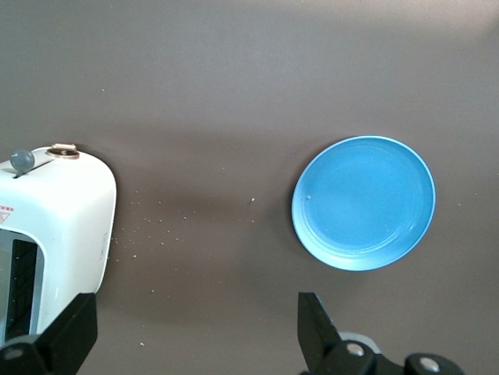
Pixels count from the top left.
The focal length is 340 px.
<question>Counting pixel columns from the left edge, does the toaster come after the middle column? Answer in JSON.</question>
<answer>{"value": "no"}</answer>
<question>If you counted objects on each side of the photo's vertical midline, which side's count, right or left, would leave out the blue plate located at (364, 197)? Answer in JSON.</question>
<answer>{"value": "left"}</answer>
